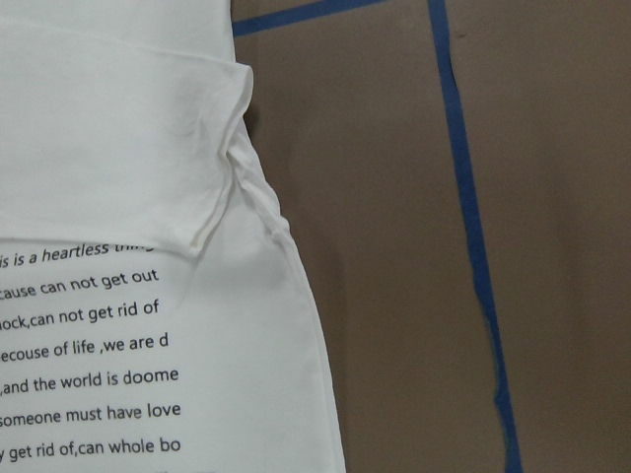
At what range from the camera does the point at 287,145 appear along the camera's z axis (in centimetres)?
29.3

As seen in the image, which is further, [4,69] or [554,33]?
[4,69]

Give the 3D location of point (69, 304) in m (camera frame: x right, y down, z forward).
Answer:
(-0.169, 0.048, 0.311)

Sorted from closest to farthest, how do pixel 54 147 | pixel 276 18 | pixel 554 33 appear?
1. pixel 554 33
2. pixel 276 18
3. pixel 54 147

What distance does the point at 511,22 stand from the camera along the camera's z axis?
27.1 cm

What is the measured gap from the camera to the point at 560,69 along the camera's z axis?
26.5cm

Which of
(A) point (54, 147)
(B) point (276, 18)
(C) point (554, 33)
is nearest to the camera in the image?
(C) point (554, 33)

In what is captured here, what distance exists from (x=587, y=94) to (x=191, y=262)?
259mm

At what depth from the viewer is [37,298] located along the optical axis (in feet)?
1.03

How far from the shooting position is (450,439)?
10.52 inches

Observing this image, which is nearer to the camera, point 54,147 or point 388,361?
point 388,361

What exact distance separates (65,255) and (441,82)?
0.27 meters

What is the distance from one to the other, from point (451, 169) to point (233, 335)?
17.0cm

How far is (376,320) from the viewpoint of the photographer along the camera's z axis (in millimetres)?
278

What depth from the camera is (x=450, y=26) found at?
0.28 meters

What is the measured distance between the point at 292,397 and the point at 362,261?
95 mm

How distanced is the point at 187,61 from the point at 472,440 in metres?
0.30

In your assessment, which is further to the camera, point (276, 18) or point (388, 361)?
point (276, 18)

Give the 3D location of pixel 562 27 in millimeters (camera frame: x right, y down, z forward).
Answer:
(144, -122, 266)

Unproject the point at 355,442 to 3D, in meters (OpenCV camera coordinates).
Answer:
(0.023, 0.126, 0.277)

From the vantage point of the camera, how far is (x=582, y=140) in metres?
0.26

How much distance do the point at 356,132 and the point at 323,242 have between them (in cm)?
7.2

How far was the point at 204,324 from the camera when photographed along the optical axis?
0.967ft
